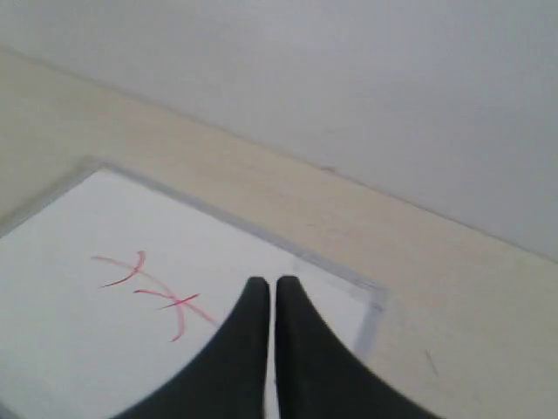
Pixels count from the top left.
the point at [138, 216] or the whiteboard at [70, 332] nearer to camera The whiteboard at [70, 332].
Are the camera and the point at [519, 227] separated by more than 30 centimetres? Yes.
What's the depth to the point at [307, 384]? 7.0 centimetres.
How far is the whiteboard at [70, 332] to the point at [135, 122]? 37.7 centimetres.
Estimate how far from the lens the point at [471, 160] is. 53.3 centimetres.
